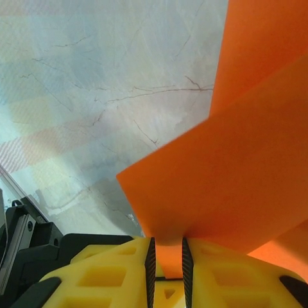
(1) Please identify which of the spot at (146, 219) and the paper at pixel (270, 160) is nearest the camera.
Solution: The paper at pixel (270, 160), by the look of it.
(2) dist the paper at pixel (270, 160) to the spot at (24, 49) in inches?
Solution: Best guess: 8.0 in.
(3) Find the depth of the spot at (237, 186). Give it in inches.
Solution: 2.9 in from the camera.
(4) What's the depth to the spot at (297, 172) in inches?
Solution: 2.7 in or so.
(5) The spot at (146, 219) from the spot at (81, 217), distance in inches?
Solution: That's roughly 7.4 in.
(6) Tell me how far into the scene the spot at (208, 247) sits, measured from the camera. Give it in inches.
Solution: Approximately 3.0 in.
